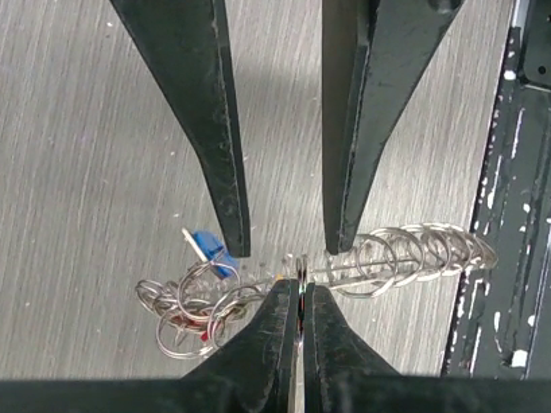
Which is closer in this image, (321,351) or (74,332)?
(321,351)

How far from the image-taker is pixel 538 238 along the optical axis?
0.389 m

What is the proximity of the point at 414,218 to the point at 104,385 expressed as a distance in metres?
0.373

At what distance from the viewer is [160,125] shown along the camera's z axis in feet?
1.278

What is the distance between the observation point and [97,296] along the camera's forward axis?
38.1 centimetres

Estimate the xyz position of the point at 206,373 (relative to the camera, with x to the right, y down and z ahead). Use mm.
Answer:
(-10, 26, 80)

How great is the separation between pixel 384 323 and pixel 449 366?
59 millimetres

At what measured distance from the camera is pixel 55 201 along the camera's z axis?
385 mm

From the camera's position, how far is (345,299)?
1.261 ft

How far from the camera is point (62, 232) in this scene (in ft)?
1.258

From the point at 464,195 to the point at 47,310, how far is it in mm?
315

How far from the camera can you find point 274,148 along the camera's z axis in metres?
0.390

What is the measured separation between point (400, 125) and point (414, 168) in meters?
0.034

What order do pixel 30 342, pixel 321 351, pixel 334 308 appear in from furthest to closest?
pixel 30 342 → pixel 334 308 → pixel 321 351

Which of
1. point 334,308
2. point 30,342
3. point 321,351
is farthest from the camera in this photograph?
point 30,342

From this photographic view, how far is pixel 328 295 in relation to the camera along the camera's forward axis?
0.415 feet

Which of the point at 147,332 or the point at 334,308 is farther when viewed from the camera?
the point at 147,332

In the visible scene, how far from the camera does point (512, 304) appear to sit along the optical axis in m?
0.386

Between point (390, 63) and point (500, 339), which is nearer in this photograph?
point (390, 63)

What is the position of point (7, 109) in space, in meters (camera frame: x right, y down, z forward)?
(-0.190, -0.069, 0.388)

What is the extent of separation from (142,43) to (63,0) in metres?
0.346

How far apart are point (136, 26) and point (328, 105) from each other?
0.200 feet

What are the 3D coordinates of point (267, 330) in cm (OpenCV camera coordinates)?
(-0.1, 2.4, 10.2)
